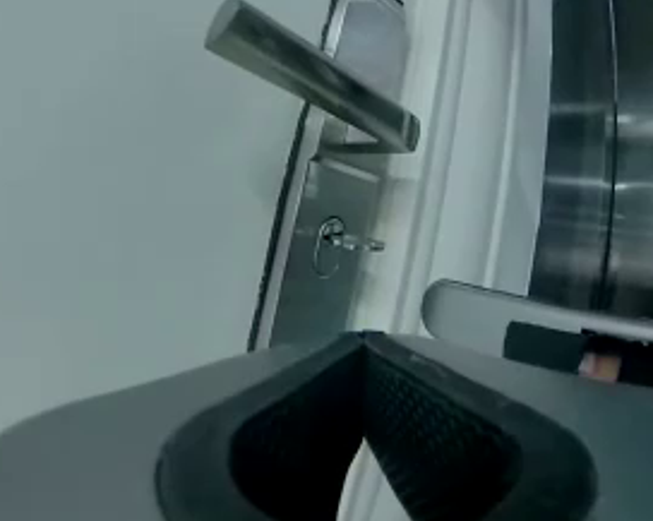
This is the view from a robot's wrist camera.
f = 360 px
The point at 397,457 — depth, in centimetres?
10.2 cm
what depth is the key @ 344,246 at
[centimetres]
23.6 cm
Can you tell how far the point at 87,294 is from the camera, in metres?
0.155 m
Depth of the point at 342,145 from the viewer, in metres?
0.206 m
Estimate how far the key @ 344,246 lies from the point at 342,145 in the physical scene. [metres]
0.066 m
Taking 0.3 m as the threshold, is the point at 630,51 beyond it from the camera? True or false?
true
